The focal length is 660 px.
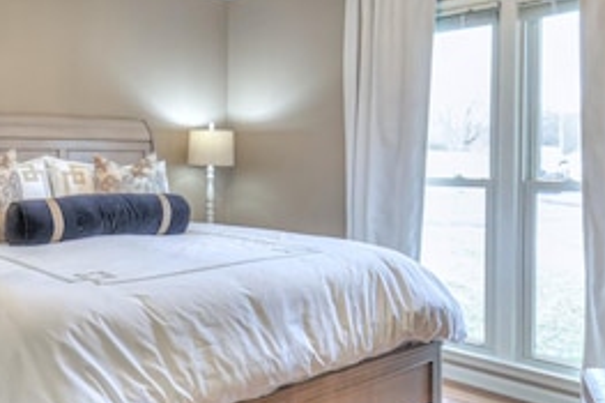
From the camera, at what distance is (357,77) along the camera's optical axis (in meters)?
4.34

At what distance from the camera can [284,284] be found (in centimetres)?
239

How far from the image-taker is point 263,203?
5.06 m

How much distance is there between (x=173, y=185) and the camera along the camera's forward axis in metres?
4.97

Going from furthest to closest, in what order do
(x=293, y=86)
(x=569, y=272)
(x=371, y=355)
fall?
(x=293, y=86) > (x=569, y=272) > (x=371, y=355)

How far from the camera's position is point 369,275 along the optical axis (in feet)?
8.96

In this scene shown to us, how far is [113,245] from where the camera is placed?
9.11ft

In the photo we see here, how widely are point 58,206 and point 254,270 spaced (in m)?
1.09

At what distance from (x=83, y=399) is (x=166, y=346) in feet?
1.09

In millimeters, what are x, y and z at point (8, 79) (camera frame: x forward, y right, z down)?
(3844, -1834, -760)

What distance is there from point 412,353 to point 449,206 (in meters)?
1.44

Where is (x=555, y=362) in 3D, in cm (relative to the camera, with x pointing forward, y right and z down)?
(385, 128, 85)

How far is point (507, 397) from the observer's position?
392cm

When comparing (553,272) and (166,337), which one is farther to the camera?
(553,272)

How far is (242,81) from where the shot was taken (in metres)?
5.16

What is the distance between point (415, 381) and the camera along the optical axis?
9.91 ft

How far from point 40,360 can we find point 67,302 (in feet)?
0.69

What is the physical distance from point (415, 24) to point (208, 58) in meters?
1.72

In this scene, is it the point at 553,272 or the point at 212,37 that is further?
the point at 212,37

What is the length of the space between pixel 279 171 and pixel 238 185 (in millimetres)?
447

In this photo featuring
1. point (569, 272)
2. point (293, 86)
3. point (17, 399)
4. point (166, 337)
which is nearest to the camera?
point (17, 399)

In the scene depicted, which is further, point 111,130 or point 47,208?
point 111,130

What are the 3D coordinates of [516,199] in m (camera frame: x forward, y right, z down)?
(3.91, 1.11, -0.02)
